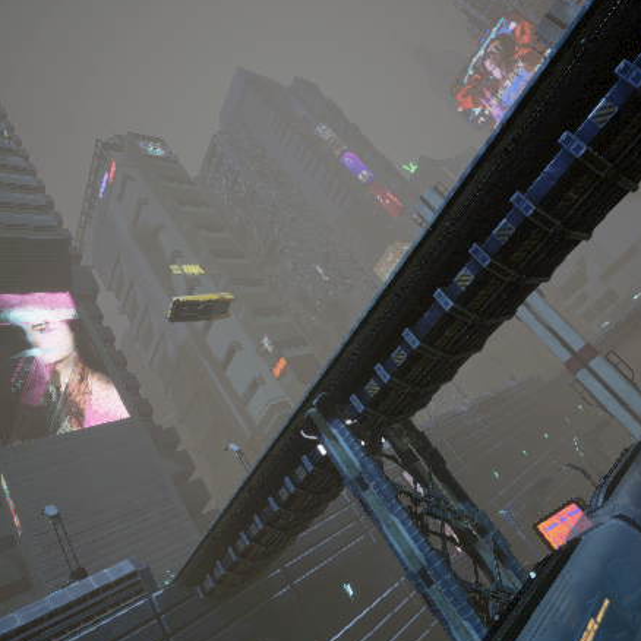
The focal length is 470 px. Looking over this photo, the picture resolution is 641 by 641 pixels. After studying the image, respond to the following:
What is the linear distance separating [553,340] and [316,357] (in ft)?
123

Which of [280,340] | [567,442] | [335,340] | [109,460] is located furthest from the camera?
[335,340]

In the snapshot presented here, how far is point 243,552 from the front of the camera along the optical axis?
60.4 feet

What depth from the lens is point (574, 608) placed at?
21509 mm

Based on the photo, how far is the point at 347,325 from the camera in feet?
247

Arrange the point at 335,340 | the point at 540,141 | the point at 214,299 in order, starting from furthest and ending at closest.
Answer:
the point at 335,340
the point at 214,299
the point at 540,141

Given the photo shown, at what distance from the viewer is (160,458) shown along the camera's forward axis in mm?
37229

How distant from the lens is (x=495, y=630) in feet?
25.1

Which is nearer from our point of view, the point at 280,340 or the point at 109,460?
the point at 109,460

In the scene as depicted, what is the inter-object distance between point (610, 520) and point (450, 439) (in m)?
27.1

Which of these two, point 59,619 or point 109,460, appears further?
point 109,460

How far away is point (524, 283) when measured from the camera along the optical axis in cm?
1015

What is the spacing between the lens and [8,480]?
31.8m

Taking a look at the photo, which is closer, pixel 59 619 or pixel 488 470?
pixel 59 619

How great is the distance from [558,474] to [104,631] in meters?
37.7

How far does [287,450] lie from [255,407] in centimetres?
4660

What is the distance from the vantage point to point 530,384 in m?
52.0

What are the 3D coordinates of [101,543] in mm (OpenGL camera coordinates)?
(-13940, -14536, -31390)

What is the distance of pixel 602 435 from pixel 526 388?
34.8 feet

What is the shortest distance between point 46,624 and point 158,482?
17322mm

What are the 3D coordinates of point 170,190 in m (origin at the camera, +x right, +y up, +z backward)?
(-22.74, 19.89, -77.34)

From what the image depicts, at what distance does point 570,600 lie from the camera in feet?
74.8

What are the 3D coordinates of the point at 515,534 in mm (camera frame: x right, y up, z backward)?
(14639, -16037, -32678)
